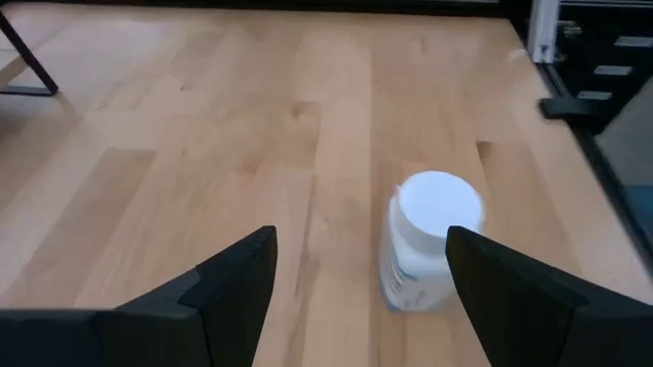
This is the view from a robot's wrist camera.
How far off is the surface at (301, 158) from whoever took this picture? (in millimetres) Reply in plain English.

284 millimetres or so.

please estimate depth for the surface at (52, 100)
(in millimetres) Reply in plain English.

Roughly 337 millimetres.

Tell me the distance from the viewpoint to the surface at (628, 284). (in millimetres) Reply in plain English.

The surface at (628, 284) sits about 212 millimetres away.

